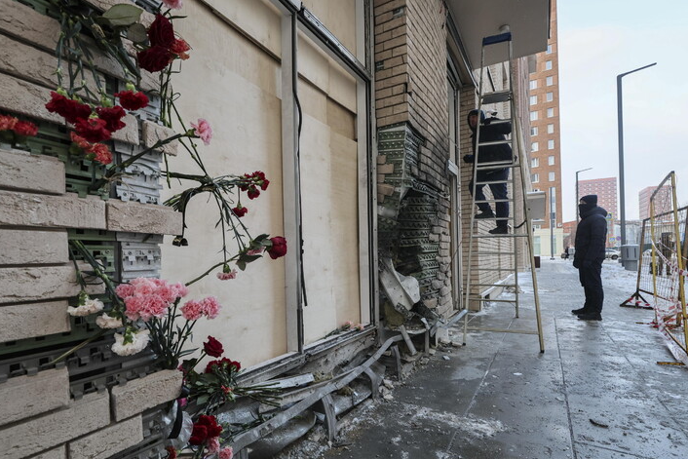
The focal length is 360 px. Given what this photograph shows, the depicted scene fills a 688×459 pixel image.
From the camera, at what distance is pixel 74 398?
110 centimetres

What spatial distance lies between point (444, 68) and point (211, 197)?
4.21m

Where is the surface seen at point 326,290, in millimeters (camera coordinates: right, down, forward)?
(-140, 502, 2931)

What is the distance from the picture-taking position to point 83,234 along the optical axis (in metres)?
1.16

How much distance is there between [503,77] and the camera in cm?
932

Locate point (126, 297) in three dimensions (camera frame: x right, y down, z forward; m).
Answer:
(-0.67, 0.21, 1.10)

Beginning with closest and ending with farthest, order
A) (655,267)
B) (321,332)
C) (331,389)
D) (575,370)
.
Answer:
1. (331,389)
2. (321,332)
3. (575,370)
4. (655,267)

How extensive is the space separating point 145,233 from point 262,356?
4.01ft

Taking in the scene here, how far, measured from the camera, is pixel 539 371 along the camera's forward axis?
342cm

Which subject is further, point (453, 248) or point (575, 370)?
point (453, 248)

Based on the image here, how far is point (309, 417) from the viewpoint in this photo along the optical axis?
2273mm

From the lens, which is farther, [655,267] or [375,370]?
[655,267]

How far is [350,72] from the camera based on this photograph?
3.38 metres

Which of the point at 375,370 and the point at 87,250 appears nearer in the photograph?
the point at 87,250

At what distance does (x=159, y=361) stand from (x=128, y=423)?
216 mm

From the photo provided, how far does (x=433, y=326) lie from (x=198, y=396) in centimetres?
288

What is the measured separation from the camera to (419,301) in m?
3.69

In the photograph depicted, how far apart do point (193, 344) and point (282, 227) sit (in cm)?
95

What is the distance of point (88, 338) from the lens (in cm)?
114

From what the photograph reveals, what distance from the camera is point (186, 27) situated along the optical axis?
1.86 metres

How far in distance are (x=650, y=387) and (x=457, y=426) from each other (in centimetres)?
192

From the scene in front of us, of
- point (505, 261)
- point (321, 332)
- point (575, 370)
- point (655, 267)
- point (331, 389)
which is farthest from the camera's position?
point (505, 261)

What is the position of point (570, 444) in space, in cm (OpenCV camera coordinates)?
(138, 132, 220)
